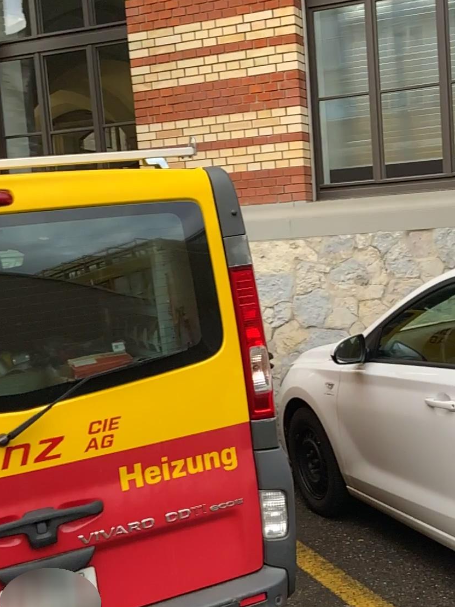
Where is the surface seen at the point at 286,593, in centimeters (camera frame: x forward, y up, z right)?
(367, -122, 25)

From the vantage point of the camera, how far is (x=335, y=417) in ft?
14.4

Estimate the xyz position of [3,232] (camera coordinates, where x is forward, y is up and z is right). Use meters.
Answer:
(2.79, 0.22, -0.70)

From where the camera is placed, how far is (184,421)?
299 centimetres

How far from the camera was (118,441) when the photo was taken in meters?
2.92

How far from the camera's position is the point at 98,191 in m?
2.93

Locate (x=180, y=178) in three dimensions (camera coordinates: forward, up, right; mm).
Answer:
(3052, 432, -164)

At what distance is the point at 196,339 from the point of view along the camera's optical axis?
118 inches

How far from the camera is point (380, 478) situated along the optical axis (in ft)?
13.6

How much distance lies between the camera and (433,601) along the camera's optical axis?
3565 millimetres

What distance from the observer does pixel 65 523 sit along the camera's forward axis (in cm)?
286

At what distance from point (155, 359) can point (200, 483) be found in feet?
1.51

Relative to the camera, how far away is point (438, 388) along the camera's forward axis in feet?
11.7
